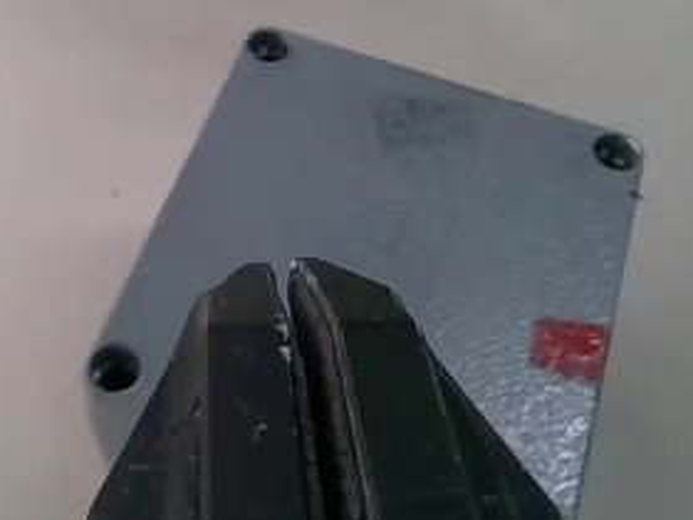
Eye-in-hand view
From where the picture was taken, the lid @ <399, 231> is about 15.2cm away.
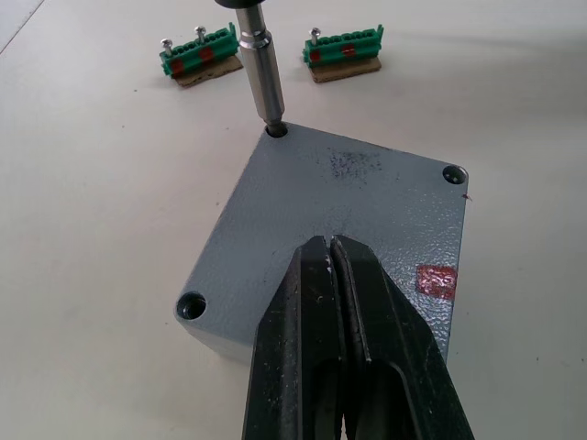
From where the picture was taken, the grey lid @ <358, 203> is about 11.3cm away.
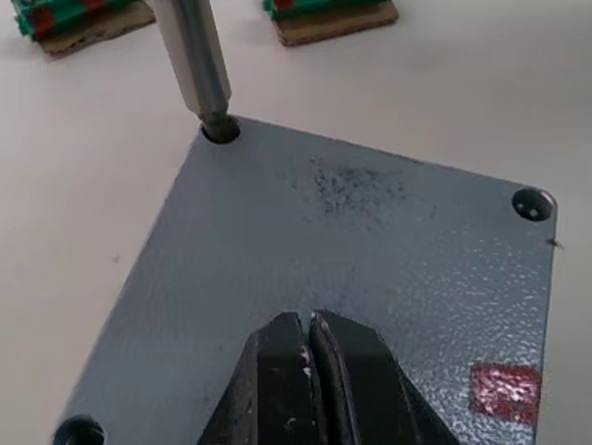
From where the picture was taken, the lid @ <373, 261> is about 11.5cm away.
